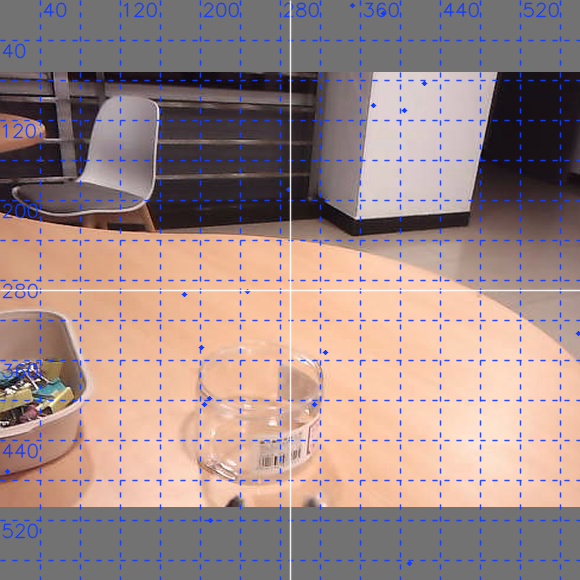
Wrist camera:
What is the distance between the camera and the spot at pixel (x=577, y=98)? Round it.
About 493 centimeters.
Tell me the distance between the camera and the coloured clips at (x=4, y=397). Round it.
43 centimeters from the camera.
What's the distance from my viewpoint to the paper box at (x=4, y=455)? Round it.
38 centimeters from the camera.
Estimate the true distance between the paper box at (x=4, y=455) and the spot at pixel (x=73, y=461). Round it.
Roughly 5 centimeters in a straight line.
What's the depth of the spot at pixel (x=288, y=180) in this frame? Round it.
Roughly 373 centimeters from the viewpoint.
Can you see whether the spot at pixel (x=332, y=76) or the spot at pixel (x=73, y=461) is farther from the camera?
The spot at pixel (x=332, y=76), I'd say.
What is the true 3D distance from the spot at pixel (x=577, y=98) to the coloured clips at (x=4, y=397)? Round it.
~565 centimeters
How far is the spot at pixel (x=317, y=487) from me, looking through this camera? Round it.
About 40 centimeters from the camera.
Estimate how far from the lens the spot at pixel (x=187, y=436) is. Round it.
I'd say 45 centimeters.
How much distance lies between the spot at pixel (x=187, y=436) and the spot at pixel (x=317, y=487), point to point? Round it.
approx 12 centimeters
